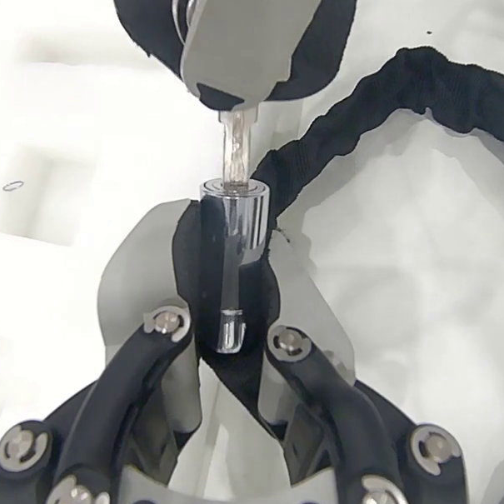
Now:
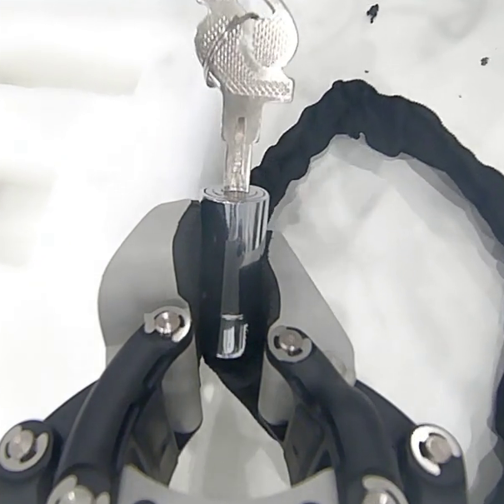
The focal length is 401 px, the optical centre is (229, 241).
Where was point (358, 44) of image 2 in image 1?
[419, 0]
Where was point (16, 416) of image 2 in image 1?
[64, 388]
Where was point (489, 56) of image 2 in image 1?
out of view
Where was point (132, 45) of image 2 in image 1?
hidden
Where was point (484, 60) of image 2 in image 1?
out of view
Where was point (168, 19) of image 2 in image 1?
out of view
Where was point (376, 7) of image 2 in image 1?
out of view
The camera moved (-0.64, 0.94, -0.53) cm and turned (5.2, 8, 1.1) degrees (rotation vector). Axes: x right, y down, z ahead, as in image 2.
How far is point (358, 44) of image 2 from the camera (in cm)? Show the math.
In image 1: (419, 0)
Lens distortion: too large to triangulate
Depth ~ 24.1 cm
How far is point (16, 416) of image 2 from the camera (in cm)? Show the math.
In image 1: (64, 388)
Lens distortion: too large to triangulate
Depth ~ 15.6 cm
